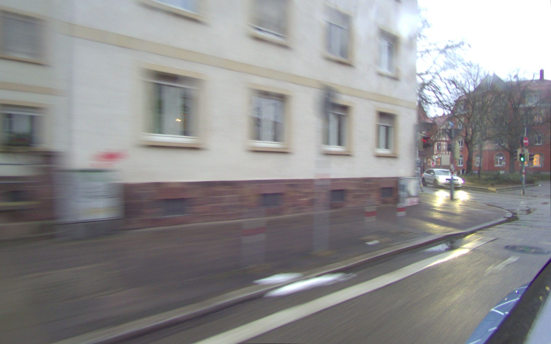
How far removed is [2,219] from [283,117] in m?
6.66

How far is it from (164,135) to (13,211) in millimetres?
3079

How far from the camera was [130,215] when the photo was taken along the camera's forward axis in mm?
6113

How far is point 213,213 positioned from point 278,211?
2008mm

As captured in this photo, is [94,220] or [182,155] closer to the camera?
[94,220]

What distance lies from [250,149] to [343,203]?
395 cm

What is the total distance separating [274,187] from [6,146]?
9052mm

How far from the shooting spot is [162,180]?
6.52 m

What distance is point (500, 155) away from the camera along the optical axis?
56407 mm

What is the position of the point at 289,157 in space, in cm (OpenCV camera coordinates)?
(54, -31, 848)

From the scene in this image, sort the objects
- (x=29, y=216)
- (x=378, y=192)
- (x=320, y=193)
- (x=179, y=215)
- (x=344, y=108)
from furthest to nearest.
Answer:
(x=378, y=192) > (x=344, y=108) > (x=320, y=193) > (x=179, y=215) > (x=29, y=216)

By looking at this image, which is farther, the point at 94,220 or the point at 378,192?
the point at 378,192

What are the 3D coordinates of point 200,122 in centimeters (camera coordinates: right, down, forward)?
(-176, -109, 702)

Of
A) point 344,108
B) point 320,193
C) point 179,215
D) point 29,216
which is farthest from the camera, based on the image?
point 344,108

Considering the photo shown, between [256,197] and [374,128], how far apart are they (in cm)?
552

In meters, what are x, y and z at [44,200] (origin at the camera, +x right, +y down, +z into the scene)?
(-4.32, 0.59, 5.42)

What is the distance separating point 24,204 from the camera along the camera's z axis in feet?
16.9

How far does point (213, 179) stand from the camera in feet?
23.6

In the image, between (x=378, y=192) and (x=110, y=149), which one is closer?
(x=110, y=149)

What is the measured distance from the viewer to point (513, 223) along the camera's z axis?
858cm

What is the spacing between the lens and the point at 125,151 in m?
6.15

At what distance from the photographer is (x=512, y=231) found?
7.38 meters

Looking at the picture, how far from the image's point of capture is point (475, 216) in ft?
30.9
